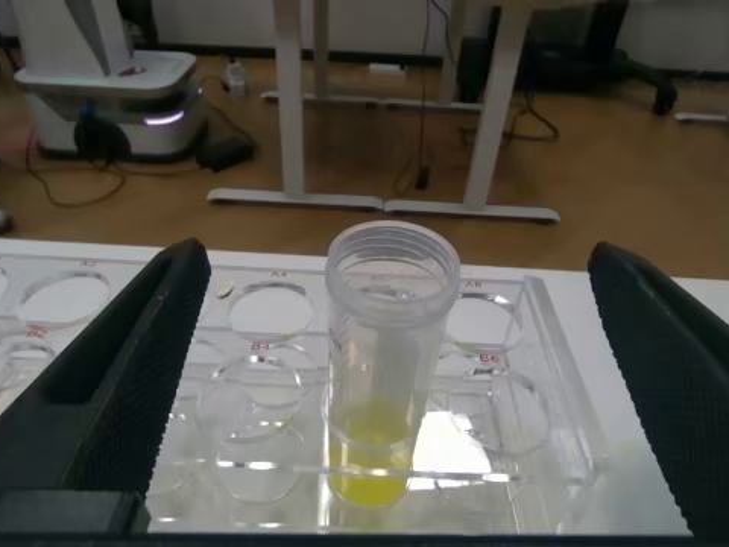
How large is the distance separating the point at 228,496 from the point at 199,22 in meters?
3.259

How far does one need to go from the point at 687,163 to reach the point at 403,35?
1.734m

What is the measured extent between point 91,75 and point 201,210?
0.660 m

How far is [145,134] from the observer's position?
5.835 ft

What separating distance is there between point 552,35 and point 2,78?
290.2cm

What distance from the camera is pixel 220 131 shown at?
210.7 centimetres

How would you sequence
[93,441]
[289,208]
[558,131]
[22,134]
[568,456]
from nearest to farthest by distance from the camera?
[93,441] < [568,456] < [289,208] < [22,134] < [558,131]

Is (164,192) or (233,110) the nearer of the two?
(164,192)

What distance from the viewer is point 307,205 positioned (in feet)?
5.458

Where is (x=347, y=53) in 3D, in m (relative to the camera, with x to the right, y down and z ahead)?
(-0.107, -1.350, 3.040)

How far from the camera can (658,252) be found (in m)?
1.569

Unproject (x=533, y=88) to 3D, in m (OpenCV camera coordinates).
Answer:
(0.933, -1.016, 2.719)

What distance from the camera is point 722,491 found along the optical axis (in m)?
0.094

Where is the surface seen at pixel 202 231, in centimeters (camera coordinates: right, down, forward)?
(-50.2, -13.0, 153.1)

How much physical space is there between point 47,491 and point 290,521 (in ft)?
0.396

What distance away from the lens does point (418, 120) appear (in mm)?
2295

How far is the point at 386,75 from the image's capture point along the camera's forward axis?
2797 mm

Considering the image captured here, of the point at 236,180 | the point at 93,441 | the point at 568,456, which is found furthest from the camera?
the point at 236,180

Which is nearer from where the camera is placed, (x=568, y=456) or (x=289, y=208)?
(x=568, y=456)

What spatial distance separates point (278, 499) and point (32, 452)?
0.397ft

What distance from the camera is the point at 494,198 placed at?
1.782m

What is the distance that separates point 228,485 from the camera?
7.58 inches

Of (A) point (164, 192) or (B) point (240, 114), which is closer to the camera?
(A) point (164, 192)
